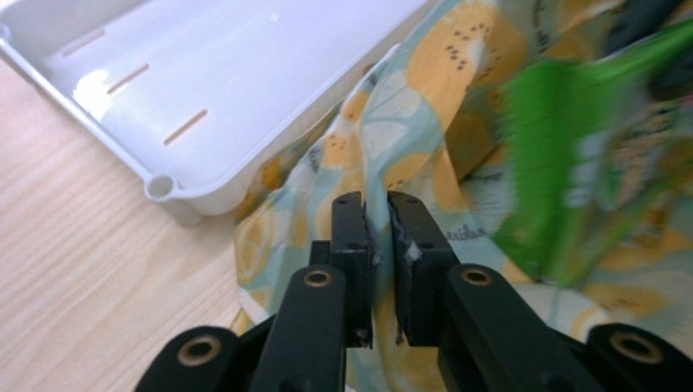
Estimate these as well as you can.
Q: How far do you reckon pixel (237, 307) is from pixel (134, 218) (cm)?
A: 8.4 cm
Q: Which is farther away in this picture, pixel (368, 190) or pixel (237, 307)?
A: pixel (237, 307)
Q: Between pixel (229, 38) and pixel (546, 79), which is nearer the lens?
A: pixel (546, 79)
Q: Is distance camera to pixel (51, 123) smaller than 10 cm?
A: no
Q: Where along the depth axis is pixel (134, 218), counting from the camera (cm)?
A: 20.8 cm
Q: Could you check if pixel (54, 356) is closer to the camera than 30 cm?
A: yes
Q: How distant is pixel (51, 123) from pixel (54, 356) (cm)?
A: 15.2 cm
